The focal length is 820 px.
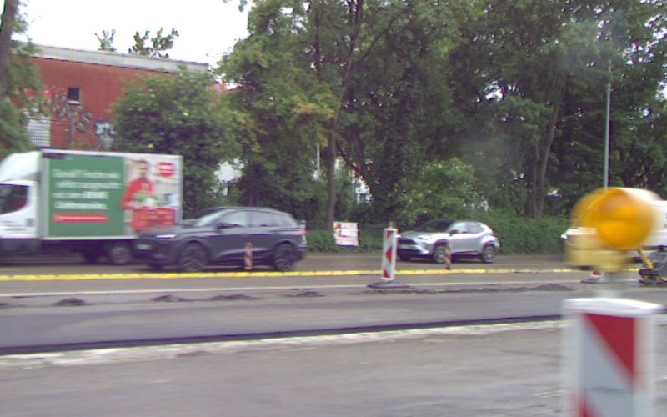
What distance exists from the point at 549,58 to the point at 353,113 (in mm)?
9596

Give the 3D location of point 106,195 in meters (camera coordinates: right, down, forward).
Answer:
(-6.00, -0.35, 21.22)

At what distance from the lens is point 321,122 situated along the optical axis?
38.2 m

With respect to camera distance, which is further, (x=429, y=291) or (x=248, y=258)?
(x=248, y=258)

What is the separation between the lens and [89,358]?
8.20 metres

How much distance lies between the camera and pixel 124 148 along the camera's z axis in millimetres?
21590

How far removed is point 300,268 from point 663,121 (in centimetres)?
3152

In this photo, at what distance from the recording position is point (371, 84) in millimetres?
34667

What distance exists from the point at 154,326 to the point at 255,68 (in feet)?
68.6

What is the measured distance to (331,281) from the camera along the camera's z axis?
57.5ft

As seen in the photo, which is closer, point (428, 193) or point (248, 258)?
point (248, 258)

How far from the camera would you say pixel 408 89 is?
114 feet

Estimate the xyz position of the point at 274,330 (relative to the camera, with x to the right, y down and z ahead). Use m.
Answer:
(-0.78, 1.55, 10.86)

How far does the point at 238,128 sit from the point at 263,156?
153 centimetres

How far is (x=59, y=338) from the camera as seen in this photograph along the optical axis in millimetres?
8937

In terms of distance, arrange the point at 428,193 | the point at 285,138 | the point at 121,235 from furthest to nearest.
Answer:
the point at 428,193 → the point at 285,138 → the point at 121,235

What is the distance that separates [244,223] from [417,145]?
2037cm

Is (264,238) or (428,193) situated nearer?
(264,238)

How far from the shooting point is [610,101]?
143ft

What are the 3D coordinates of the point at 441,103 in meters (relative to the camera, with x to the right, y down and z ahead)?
(4.58, -4.41, 37.95)

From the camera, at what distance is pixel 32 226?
785 inches

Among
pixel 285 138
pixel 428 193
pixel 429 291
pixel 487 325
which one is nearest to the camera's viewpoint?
pixel 487 325

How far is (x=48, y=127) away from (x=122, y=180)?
38.6ft
